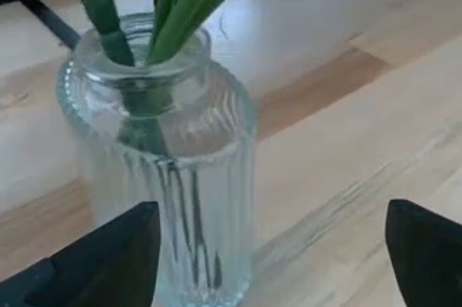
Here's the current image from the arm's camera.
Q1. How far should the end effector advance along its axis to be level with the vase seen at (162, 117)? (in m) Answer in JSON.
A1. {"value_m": 0.014}

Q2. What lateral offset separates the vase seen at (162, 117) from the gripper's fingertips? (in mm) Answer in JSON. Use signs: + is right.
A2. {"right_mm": -28}

